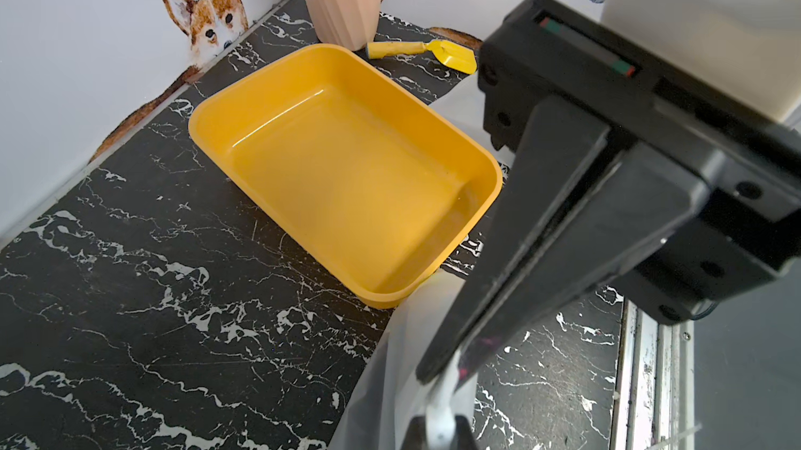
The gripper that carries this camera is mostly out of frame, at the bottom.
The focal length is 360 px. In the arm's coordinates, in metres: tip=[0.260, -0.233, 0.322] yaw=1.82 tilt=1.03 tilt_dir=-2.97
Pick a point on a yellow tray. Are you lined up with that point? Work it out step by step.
Yellow tray: pixel (379, 185)
Spot straight below the gripper: (441, 434)
Error right in the picture ~ -0.046 m
Error up in the picture ~ 0.308 m
Picture right, in the arm's axes = (cos(yaw), sin(yaw)) = (cos(1.82), sin(1.82)) = (-0.247, 0.969)
Picture up, in the arm's axes = (-sin(yaw), cos(yaw)) = (-0.969, -0.247)
Move = error right * picture right + error up * picture up = -0.046 * (-0.247, 0.969) + 0.308 * (-0.969, -0.247) = (-0.287, -0.121) m
New position = tip + move = (0.260, -0.233) + (-0.287, -0.121) = (-0.027, -0.354) m
Distance to move = sqrt((-0.287)**2 + (-0.121)**2) = 0.311 m
Lined up (within 0.02 m)? 0.311 >= 0.02, so no
